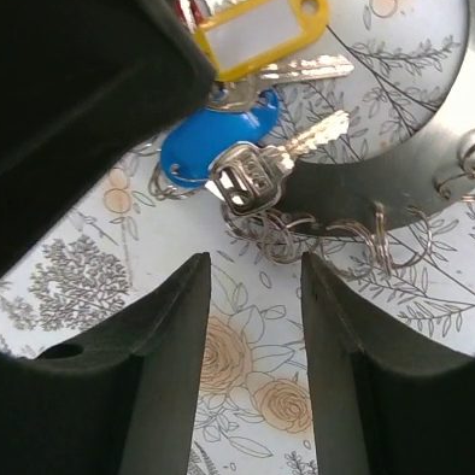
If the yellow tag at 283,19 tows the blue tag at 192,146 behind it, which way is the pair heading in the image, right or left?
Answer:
right
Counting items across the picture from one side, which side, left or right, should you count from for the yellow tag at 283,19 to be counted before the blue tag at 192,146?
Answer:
right
